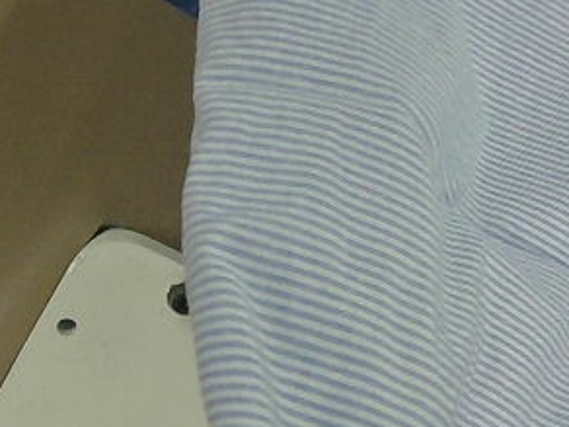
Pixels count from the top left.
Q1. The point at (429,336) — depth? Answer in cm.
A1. 18.8

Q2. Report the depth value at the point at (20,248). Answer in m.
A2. 0.318

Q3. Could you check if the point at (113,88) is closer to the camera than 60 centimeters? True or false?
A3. true

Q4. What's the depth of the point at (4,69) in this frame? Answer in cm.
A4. 29.7

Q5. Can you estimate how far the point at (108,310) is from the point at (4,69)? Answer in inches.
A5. 3.7

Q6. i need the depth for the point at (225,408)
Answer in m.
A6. 0.160

